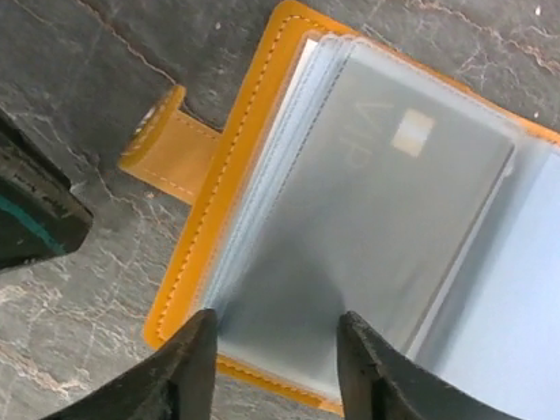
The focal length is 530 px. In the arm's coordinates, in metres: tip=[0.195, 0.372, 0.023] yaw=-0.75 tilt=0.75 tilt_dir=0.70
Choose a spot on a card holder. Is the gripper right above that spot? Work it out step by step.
Card holder: pixel (468, 340)
Spot straight below the gripper: (274, 322)
Offset right in the picture ≈ 0.056 m
Offset up in the picture ≈ -0.008 m
Picture right, in the arm's axes = (cos(yaw), sin(yaw)) = (cos(-0.75), sin(-0.75)) = (0.732, -0.682)
Picture up, in the arm's axes = (-sin(yaw), cos(yaw)) = (0.682, 0.732)
Move = offset right * picture right + offset up * picture up = 0.056 * (0.732, -0.682) + (-0.008) * (0.682, 0.732) = (0.036, -0.044) m
New position = tip + move = (0.195, 0.372) + (0.036, -0.044) = (0.231, 0.328) m
Length of the move = sqrt(0.036^2 + (-0.044)^2) = 0.057 m
Lined up (within 0.02 m)? 0.057 >= 0.02, so no
